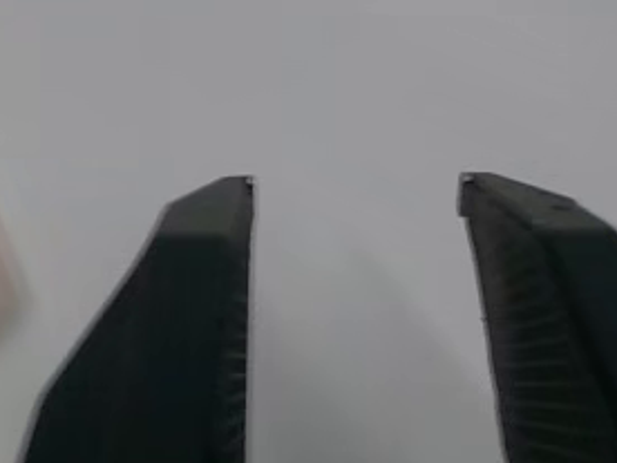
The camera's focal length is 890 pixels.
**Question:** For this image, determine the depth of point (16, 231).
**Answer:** 13.3 cm

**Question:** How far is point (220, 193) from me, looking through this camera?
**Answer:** 9.1 cm

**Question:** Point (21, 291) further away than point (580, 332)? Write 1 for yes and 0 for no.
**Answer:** 1

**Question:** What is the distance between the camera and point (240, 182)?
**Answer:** 9.5 cm

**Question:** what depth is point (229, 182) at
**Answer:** 9.5 cm

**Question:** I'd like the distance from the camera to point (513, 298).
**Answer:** 8.5 cm

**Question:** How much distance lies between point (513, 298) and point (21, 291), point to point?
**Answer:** 7.7 cm

